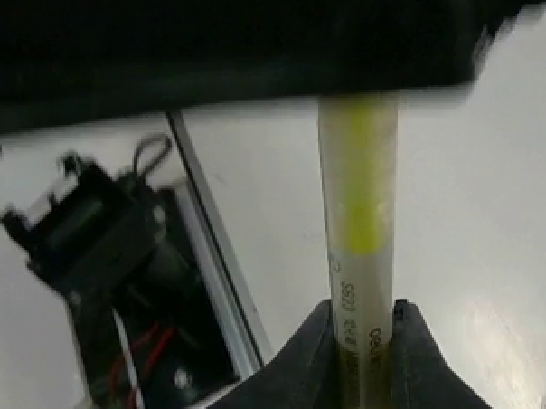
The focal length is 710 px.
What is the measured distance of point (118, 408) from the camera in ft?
1.736

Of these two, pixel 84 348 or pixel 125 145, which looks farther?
pixel 125 145

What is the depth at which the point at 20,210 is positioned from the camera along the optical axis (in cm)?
44.1

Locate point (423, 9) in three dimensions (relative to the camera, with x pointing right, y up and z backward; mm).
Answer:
(14, 18, -63)

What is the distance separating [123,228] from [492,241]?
9.76 inches

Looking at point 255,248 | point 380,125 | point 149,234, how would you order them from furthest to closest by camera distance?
1. point 255,248
2. point 149,234
3. point 380,125

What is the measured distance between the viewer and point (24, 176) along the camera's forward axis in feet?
1.452

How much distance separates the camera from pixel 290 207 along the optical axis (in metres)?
0.575

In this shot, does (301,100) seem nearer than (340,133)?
Yes

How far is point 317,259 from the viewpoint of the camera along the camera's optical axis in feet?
1.768

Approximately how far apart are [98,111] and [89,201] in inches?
14.87

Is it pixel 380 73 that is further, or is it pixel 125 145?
pixel 125 145

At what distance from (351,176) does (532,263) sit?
0.404 metres

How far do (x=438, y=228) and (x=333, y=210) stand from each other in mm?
420

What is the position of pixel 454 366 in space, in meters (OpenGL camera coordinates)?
(0.119, -0.106, -0.451)

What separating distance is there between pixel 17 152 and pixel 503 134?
33.9 cm

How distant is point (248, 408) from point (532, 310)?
40.2 cm

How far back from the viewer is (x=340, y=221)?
0.108 meters

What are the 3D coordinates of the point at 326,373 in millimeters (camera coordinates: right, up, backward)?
(8, -26, -110)

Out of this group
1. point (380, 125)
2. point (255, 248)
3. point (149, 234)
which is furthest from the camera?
point (255, 248)

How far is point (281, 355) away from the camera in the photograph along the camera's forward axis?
0.363 ft

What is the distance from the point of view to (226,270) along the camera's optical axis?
0.568 meters

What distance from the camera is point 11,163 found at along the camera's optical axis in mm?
440
